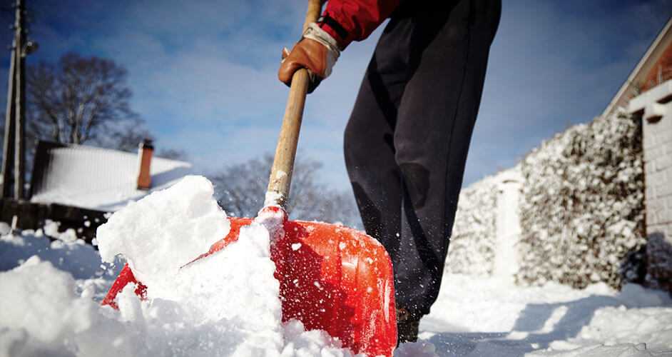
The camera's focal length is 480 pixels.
The dark pant leg seen at (x=378, y=138) has a depth from the camera of 178 cm.
